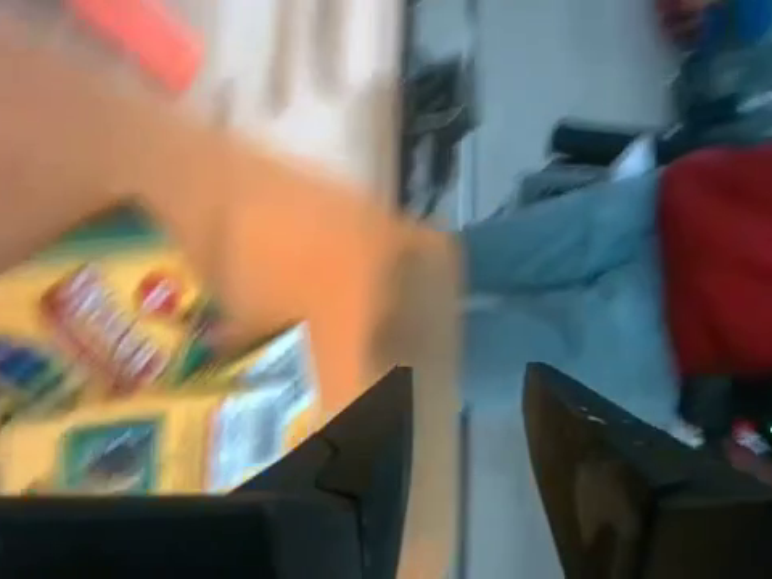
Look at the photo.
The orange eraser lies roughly 21.3 cm from the fingertips.
